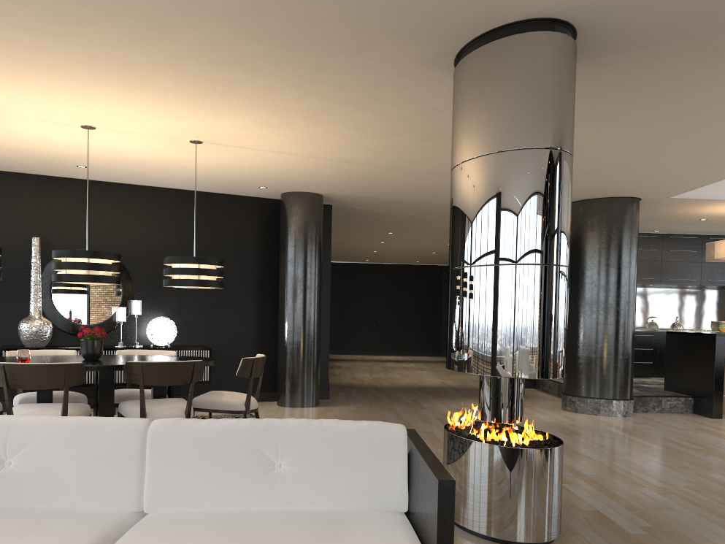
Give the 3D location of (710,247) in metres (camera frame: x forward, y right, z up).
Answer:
(8.84, 4.73, 0.33)

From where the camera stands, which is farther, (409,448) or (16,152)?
(16,152)

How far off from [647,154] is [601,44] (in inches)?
105

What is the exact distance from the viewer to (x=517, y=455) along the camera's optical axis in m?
3.29

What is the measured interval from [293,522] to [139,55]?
3.10 metres

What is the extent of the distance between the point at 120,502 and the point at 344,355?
53.5 feet

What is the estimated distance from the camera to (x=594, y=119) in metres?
5.06

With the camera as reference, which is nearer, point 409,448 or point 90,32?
point 409,448

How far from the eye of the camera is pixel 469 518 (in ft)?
11.3

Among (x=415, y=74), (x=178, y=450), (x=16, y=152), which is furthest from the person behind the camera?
(x=16, y=152)

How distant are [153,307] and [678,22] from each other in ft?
21.2

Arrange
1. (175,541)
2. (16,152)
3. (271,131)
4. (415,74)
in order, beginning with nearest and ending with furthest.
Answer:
(175,541), (415,74), (271,131), (16,152)

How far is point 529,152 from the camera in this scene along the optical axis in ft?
11.1

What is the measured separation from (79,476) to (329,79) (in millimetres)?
3007

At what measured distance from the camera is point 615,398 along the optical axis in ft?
26.1

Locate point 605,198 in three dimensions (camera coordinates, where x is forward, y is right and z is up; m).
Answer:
(8.18, 3.04, 0.90)

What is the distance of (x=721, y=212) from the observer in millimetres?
9099

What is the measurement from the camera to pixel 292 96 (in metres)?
4.69

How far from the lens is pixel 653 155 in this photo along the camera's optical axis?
6078 millimetres

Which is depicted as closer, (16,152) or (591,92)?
(591,92)

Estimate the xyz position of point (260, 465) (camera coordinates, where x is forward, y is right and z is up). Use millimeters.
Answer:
(2301, -374, -706)

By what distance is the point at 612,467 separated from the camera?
5.15 m

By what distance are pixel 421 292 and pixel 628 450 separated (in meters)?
13.4
